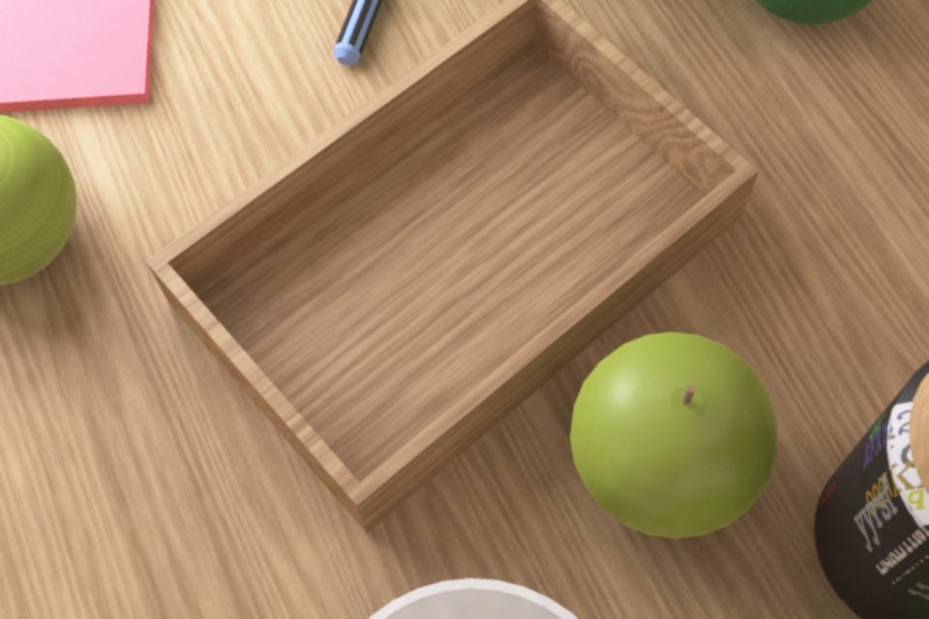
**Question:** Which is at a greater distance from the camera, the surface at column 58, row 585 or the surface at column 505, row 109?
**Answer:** the surface at column 505, row 109

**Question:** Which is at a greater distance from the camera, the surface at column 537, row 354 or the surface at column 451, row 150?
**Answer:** the surface at column 451, row 150

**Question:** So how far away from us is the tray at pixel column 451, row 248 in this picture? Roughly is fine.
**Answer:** 46 centimetres

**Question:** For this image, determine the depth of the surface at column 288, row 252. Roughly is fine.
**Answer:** 46 centimetres

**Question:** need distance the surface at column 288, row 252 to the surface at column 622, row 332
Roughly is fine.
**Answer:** 13 centimetres

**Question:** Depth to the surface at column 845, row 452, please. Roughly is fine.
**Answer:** 43 centimetres

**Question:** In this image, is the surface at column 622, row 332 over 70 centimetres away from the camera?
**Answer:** no

